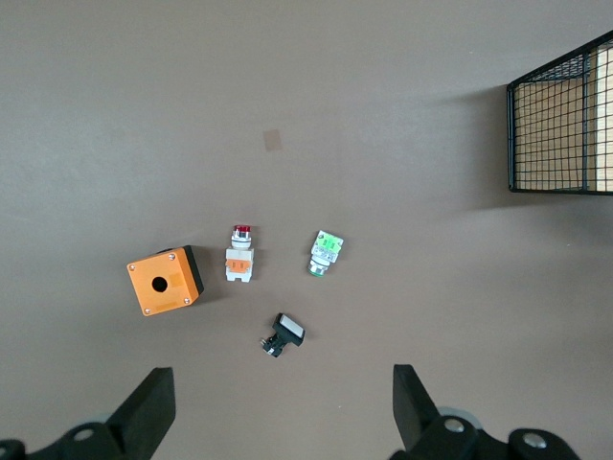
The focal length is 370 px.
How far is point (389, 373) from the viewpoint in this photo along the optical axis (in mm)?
592

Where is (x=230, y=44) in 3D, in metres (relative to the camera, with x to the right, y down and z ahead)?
(-0.112, -0.269, 0.523)

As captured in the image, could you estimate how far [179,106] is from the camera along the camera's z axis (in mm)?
535

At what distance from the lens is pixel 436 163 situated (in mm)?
548

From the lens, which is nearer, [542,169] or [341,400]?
[542,169]

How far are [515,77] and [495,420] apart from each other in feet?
1.763

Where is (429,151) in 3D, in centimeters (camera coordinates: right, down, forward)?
(17.7, -12.1, 54.5)

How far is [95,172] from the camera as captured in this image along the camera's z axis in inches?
21.53

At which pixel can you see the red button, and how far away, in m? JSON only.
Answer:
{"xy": [240, 254], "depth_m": 0.540}

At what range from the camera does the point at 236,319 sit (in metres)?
0.579

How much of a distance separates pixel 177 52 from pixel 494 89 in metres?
0.459

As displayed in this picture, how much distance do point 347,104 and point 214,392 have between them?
19.36 inches

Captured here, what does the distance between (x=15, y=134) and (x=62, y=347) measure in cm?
33.0

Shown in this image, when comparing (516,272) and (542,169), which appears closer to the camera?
(542,169)

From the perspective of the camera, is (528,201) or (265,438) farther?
(265,438)

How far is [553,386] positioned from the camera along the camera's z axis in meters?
0.596

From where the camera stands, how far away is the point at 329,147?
1.784ft

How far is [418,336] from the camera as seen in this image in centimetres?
58.4
